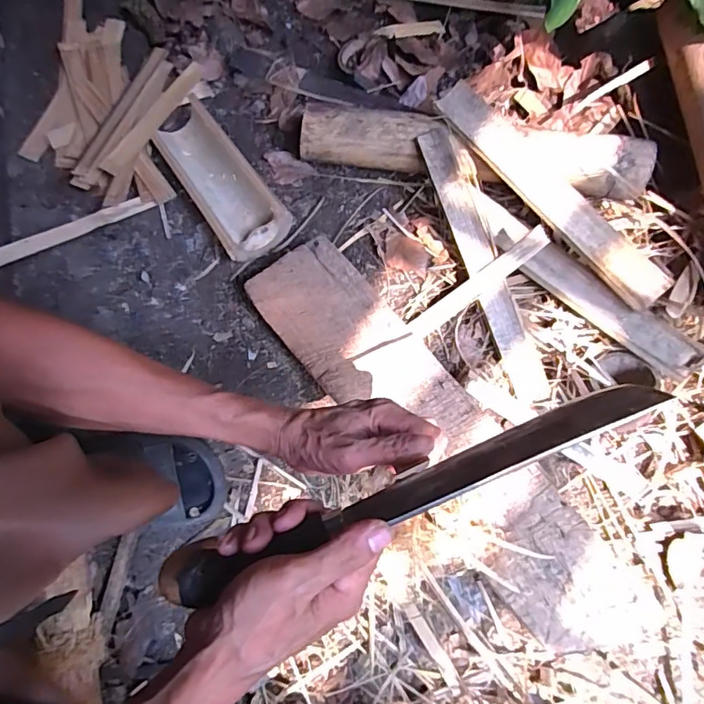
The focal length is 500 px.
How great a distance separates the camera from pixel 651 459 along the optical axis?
590 mm

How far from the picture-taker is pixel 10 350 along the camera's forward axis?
328 millimetres

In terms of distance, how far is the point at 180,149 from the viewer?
27.17 inches

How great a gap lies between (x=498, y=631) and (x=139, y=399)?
0.455m

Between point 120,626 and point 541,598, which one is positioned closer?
point 541,598

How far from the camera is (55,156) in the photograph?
0.684 metres

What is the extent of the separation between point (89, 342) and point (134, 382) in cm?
4.0

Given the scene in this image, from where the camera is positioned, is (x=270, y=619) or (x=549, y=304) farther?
(x=549, y=304)

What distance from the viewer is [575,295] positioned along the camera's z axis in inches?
24.08

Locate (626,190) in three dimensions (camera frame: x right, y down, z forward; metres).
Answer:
(0.345, -0.202, 0.631)

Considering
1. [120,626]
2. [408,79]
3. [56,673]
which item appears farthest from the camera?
[408,79]

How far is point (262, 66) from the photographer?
0.715m

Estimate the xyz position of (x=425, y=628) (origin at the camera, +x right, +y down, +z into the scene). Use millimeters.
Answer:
(80, 303, 551)

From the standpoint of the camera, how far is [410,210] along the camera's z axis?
67.0cm

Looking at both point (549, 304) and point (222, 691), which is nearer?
point (222, 691)

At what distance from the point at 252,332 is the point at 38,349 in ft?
1.006

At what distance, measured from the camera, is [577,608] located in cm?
50.4

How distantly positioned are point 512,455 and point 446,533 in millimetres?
255

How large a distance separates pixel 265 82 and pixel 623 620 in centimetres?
78.6

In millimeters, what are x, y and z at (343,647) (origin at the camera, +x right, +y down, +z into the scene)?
(-9, 325, 554)

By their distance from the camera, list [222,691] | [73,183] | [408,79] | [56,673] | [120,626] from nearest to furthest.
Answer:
[222,691]
[56,673]
[120,626]
[73,183]
[408,79]

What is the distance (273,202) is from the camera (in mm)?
617

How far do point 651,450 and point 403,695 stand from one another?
39.2 cm
